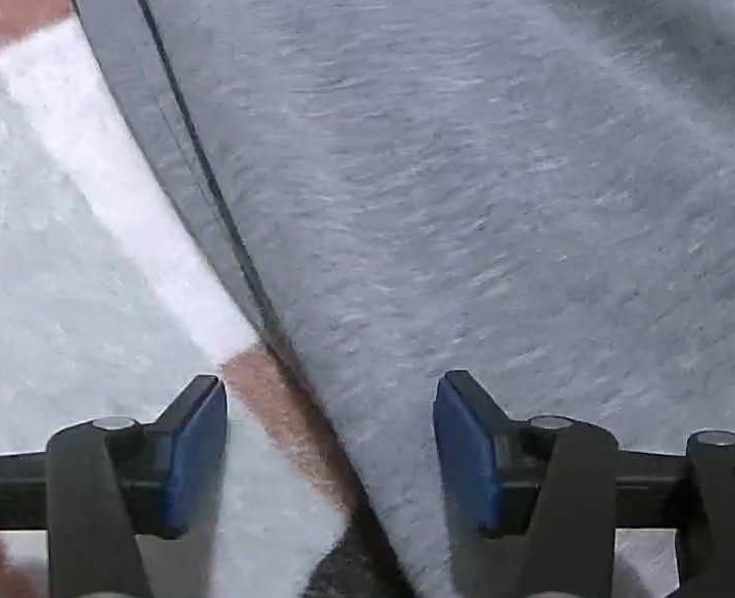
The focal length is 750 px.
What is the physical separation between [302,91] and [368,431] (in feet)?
0.320

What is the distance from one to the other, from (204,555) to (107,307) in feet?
0.209

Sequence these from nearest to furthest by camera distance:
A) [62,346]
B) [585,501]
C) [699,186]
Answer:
[585,501], [62,346], [699,186]

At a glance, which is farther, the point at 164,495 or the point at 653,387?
the point at 653,387

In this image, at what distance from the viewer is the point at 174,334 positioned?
171 mm

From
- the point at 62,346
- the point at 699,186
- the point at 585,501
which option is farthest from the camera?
the point at 699,186

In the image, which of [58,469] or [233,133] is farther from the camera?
[233,133]

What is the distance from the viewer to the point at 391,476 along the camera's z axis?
0.142m

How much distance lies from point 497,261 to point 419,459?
2.41 inches

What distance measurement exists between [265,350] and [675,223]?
11.5cm

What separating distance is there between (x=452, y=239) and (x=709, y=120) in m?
0.101

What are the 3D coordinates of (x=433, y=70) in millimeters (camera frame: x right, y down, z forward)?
(19, -66, 211)

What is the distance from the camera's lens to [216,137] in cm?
18.8

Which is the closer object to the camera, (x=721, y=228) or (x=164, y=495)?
(x=164, y=495)

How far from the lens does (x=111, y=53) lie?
0.209 meters

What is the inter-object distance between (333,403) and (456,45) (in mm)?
120

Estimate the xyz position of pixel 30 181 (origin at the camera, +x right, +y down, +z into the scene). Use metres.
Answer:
(-0.089, -0.030, 0.185)

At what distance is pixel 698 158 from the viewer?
0.205 meters

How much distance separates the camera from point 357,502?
154 mm

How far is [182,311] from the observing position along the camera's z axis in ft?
0.573

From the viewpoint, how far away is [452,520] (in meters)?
0.136

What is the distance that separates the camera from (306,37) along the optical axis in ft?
0.688

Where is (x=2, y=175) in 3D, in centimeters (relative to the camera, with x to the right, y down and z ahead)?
(-9.8, -3.1, 18.5)
